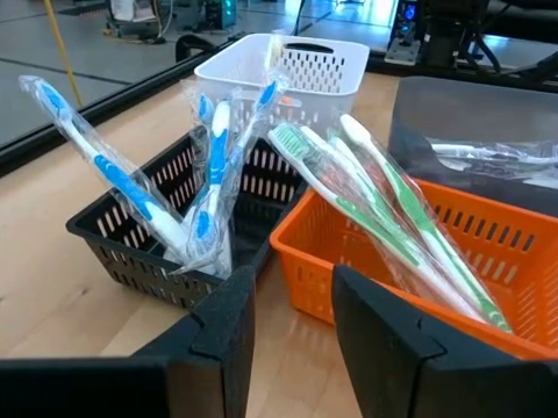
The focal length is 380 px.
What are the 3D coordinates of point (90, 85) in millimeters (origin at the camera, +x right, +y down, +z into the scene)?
(-1449, -949, 2795)

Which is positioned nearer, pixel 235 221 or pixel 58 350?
pixel 58 350

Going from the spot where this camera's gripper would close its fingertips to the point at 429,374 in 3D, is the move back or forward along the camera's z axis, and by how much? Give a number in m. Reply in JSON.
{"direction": "back", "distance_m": 0.052}

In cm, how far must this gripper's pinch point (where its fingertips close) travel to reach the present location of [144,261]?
12.2

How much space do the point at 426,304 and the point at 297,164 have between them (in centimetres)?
11.3

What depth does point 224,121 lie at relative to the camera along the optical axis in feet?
0.941

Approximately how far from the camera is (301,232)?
0.762 ft

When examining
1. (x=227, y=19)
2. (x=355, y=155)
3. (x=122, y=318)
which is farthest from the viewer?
(x=227, y=19)

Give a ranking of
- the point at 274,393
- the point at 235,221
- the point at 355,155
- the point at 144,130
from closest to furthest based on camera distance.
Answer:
1. the point at 274,393
2. the point at 355,155
3. the point at 235,221
4. the point at 144,130

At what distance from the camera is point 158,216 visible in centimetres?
22.5

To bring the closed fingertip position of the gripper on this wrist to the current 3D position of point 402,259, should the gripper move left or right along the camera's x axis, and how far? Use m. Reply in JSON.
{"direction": "right", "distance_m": 0.065}

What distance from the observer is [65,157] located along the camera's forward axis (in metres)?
0.370

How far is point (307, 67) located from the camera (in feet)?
1.553

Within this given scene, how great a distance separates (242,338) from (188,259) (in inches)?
5.53

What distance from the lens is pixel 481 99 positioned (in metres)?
0.361

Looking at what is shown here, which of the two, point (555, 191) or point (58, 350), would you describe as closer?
point (58, 350)

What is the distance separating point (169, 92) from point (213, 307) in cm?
51.2

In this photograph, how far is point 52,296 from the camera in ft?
0.751

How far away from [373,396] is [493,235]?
0.211m

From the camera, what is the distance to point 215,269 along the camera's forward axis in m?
0.219

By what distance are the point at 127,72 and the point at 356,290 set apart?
3484 millimetres

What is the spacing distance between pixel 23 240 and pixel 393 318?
0.941ft

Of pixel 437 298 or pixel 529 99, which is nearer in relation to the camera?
pixel 437 298

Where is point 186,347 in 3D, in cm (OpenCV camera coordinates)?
(-1.5, 2.3, 6.0)

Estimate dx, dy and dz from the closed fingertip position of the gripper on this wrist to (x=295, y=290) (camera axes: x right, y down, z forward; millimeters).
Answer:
(6, 27, 108)

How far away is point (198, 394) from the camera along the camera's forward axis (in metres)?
0.044

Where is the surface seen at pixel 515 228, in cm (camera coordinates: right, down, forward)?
(14.8, 1.2, 24.3)
